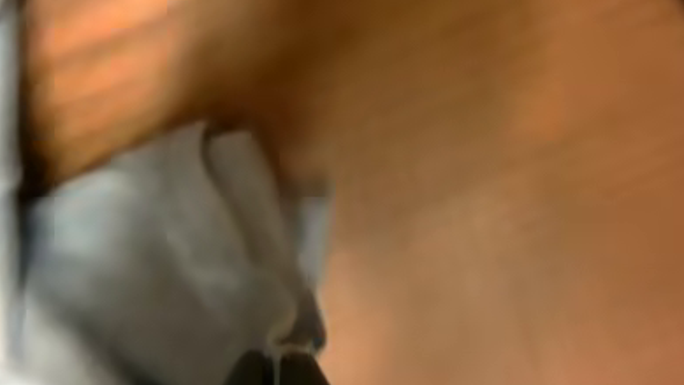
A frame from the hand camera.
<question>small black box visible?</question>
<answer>no</answer>
